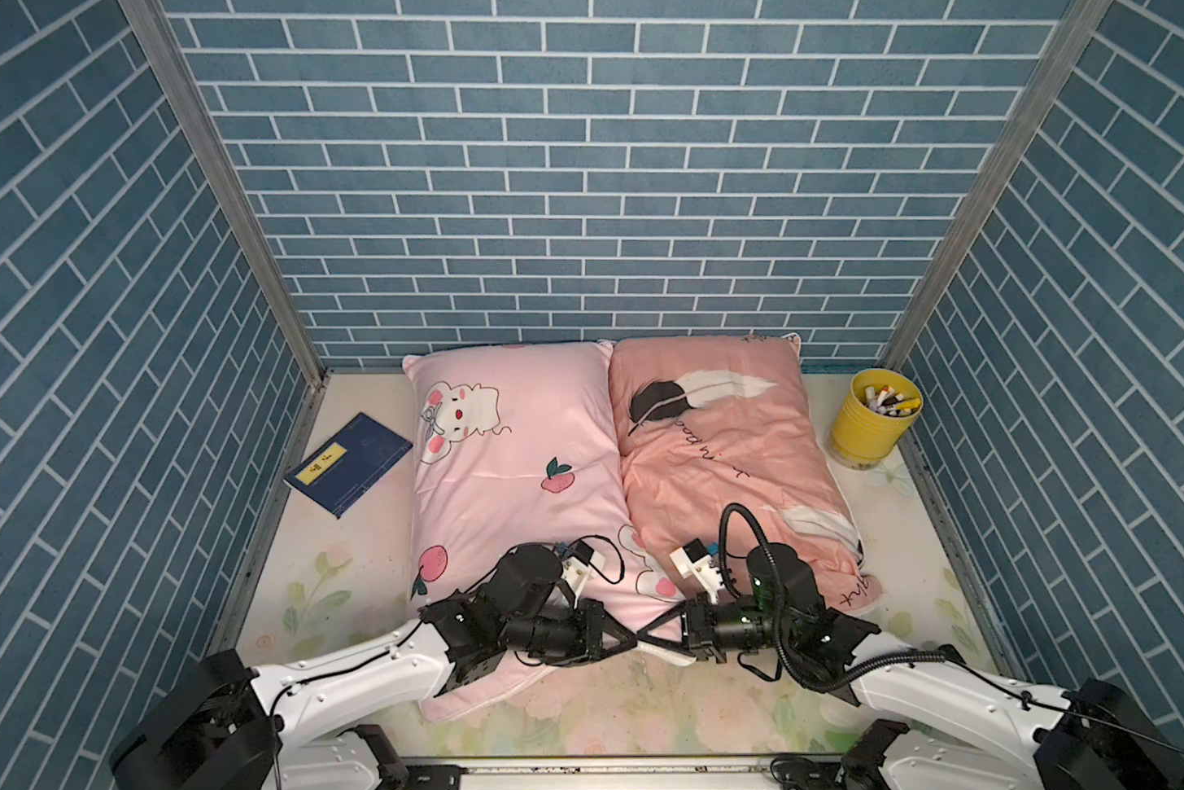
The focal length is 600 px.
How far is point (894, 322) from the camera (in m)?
1.19
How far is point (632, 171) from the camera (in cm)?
94.0
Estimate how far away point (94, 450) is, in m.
0.70
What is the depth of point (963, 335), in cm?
103.1
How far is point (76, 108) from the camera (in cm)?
67.8
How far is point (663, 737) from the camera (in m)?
0.80
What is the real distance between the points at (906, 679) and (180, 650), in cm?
92.3
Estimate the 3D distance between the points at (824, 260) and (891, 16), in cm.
37.5
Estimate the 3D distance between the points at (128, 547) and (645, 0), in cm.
95.1
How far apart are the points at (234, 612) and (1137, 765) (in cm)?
109.6
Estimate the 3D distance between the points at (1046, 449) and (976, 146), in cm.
46.9
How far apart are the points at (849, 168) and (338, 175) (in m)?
0.81
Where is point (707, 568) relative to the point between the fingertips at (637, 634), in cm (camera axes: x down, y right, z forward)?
-8.1, 9.2, 1.1
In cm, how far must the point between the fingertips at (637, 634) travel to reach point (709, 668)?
17.1
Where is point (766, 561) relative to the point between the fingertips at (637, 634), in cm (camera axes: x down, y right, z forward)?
-12.3, 12.2, -13.5
